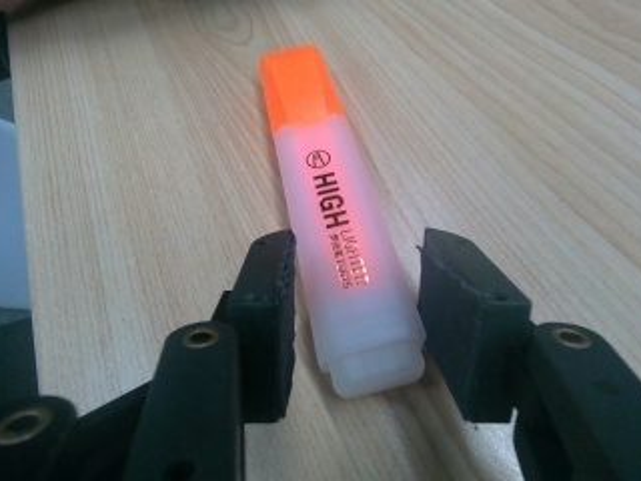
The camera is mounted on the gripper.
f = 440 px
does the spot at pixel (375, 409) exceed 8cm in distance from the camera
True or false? true
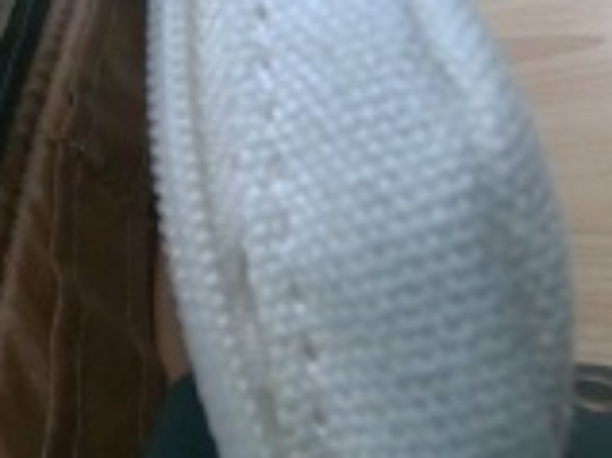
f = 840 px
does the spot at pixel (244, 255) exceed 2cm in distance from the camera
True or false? true
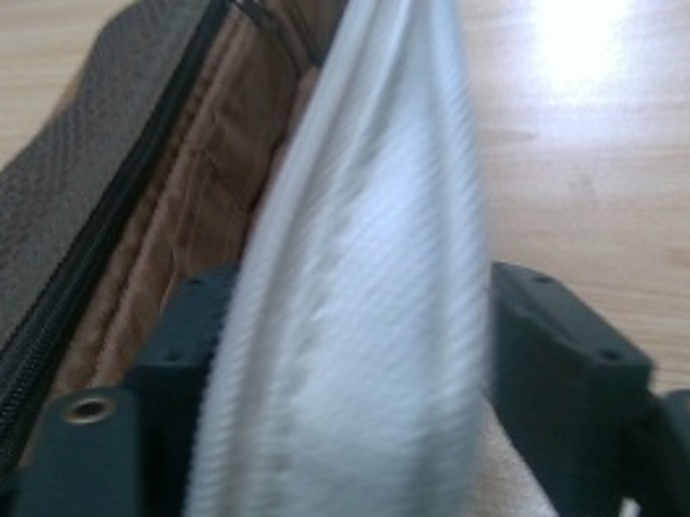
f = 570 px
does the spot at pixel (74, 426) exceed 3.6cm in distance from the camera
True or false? true
